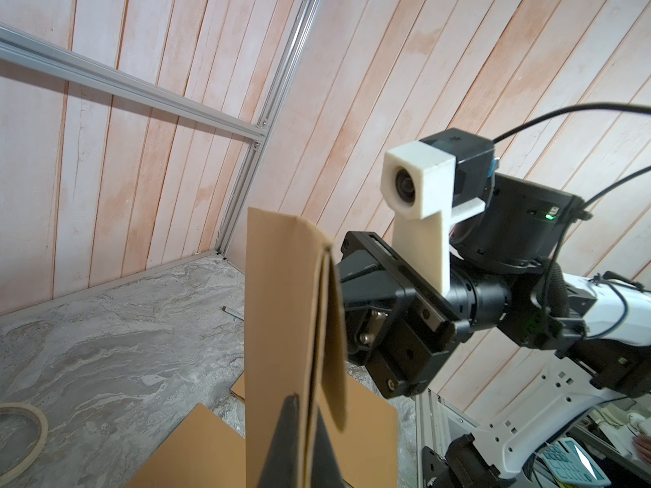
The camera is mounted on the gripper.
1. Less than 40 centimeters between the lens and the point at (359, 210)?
No.
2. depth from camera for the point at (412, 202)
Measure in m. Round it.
Maybe 0.15 meters.
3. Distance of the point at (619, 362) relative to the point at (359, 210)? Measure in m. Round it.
About 0.54 meters, straight-line.
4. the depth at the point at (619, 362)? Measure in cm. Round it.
Around 39 centimeters.
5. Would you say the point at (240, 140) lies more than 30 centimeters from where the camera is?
Yes.
